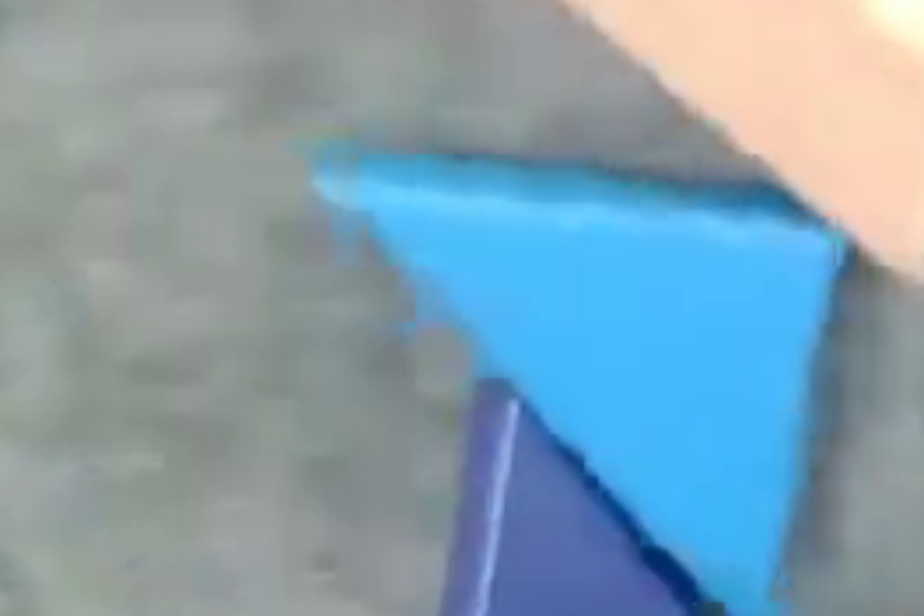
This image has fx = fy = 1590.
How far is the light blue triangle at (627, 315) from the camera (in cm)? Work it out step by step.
Actual span ≈ 2.2 cm
Opposite edges: (533, 405), (759, 191)
Apparent span = √((759 - 533)² + (405 - 191)²) = 311 px
Distance from the camera = focal length × actual span / apparent span = 1590 × 2.2 / 311 = 11.2 cm
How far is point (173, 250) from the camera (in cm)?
11.6
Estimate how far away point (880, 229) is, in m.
0.10
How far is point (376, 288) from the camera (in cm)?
11.7
